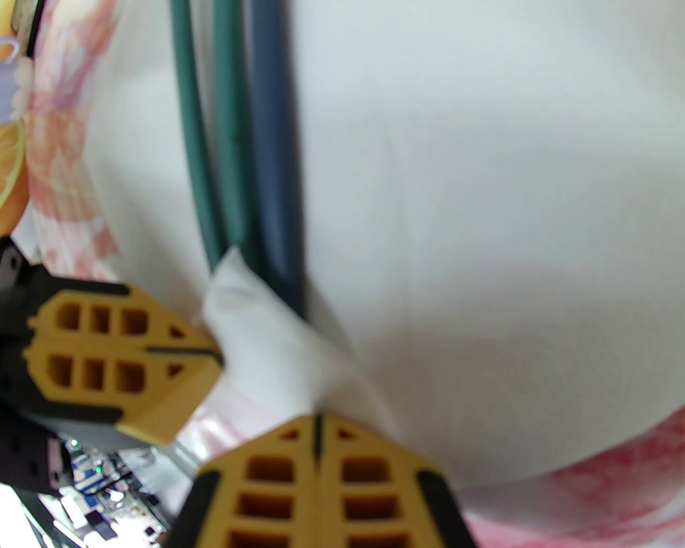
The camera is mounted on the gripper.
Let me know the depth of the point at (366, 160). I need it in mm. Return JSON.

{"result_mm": 62}

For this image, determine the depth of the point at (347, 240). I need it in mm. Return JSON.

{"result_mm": 71}

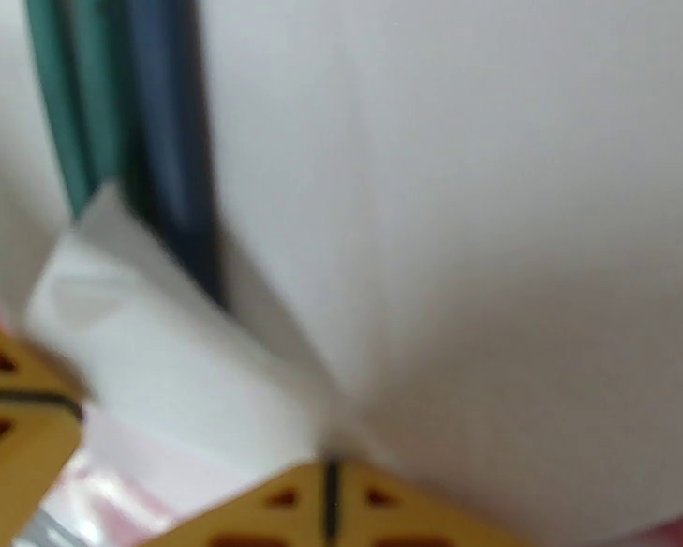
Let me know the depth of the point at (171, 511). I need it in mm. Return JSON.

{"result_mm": 143}

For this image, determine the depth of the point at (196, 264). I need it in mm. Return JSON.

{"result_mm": 86}

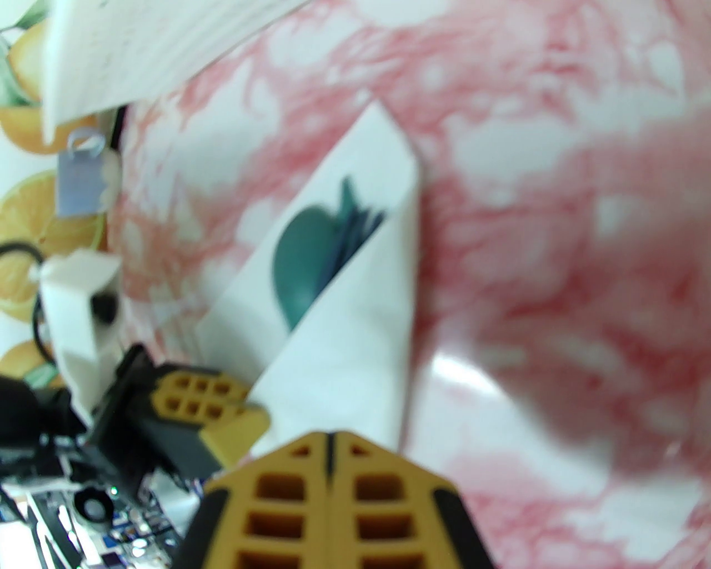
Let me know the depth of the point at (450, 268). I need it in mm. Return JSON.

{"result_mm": 108}

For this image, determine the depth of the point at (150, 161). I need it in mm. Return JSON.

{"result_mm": 304}

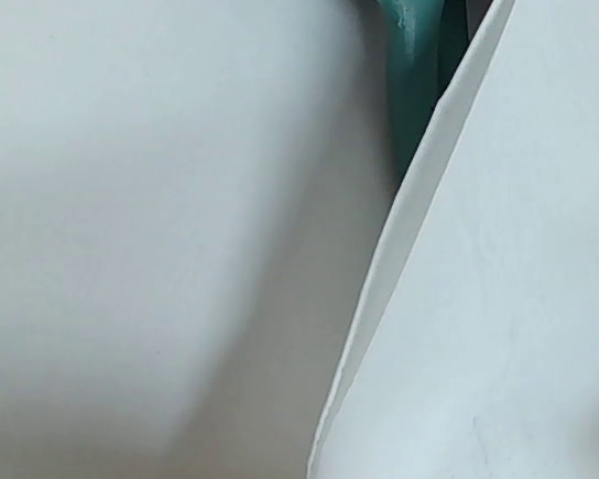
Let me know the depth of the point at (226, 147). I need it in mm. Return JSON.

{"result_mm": 91}

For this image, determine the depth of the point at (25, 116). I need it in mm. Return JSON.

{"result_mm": 75}

